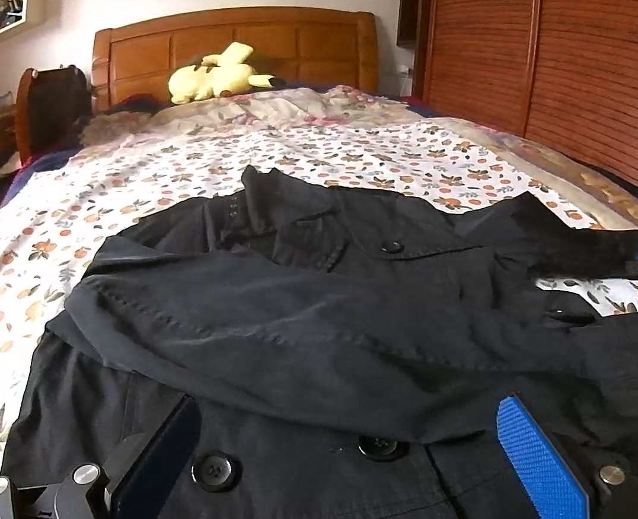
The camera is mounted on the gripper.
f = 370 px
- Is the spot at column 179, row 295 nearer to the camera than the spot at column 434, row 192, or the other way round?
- The spot at column 179, row 295.
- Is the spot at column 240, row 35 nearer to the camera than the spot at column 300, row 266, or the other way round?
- The spot at column 300, row 266.
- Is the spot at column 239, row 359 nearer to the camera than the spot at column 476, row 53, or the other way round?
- The spot at column 239, row 359.
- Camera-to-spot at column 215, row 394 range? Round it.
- 8 inches.
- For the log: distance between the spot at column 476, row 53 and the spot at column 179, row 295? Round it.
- 53 inches.
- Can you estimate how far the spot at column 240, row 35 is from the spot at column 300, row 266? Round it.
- 65 inches.
